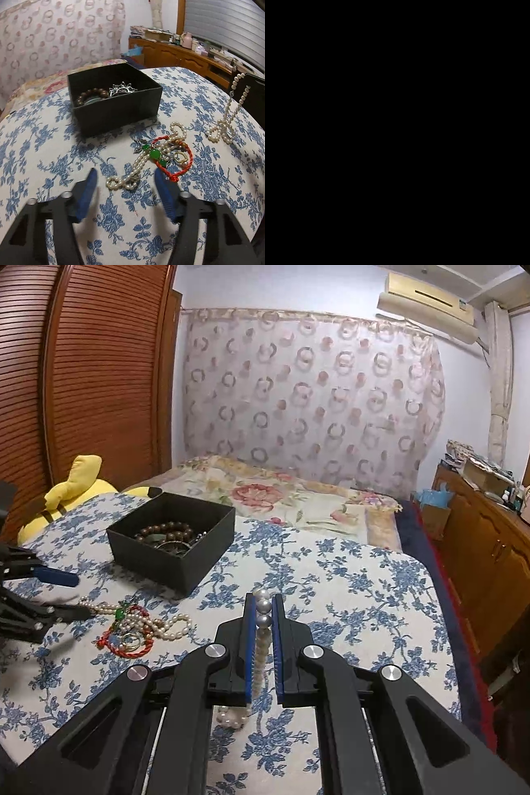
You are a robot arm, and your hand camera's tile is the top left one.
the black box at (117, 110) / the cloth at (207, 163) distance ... 5.9 inches
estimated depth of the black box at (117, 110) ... 6.5 inches
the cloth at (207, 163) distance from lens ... 6.2 inches
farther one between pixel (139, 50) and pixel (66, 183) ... Pixel (139, 50)
